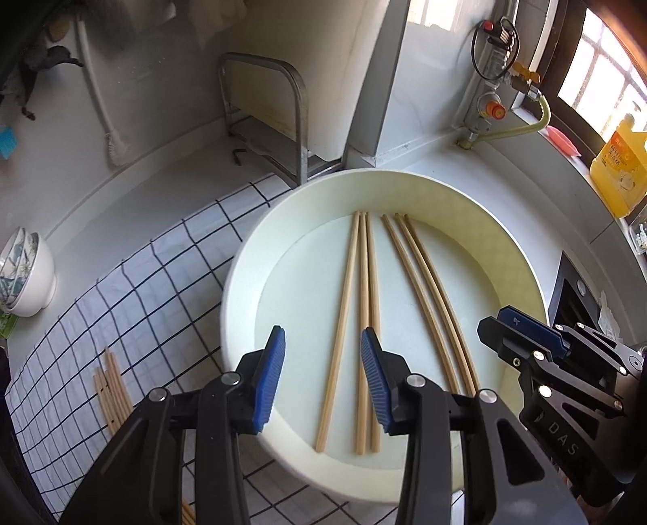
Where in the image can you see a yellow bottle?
[619,169]

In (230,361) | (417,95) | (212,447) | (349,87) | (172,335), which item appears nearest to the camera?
(212,447)

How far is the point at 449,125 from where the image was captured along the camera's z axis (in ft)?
1.241

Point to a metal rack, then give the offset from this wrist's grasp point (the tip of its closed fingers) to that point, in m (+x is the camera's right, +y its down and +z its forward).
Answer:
[267, 121], offset (-0.072, -0.231, 0.147)

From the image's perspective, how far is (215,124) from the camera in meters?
0.351

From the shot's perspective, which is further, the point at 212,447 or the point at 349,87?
the point at 349,87

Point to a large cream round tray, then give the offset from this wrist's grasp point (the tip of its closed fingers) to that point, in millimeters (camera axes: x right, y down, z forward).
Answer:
(498, 229), offset (188, -79, 83)

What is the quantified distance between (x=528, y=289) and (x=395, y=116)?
9.98 inches

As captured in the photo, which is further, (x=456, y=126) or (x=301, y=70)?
(x=456, y=126)

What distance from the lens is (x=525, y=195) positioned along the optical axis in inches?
14.68

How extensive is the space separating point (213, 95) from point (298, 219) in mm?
299

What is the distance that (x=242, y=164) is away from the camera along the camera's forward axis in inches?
13.42

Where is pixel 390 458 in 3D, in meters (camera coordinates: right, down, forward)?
(0.056, 0.156, 0.155)

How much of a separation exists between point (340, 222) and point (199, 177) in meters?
0.237

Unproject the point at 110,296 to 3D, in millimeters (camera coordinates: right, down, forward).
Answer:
(-251, 30, 211)

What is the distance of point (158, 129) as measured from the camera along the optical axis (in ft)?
0.929

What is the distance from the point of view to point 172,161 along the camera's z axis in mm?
340

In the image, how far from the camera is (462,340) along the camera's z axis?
0.668 ft

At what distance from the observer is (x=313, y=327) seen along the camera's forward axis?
0.208 m

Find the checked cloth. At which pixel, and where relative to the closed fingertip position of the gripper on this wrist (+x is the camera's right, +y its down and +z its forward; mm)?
[134,299], offset (-218, -2, 94)

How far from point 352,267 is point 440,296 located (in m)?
0.092
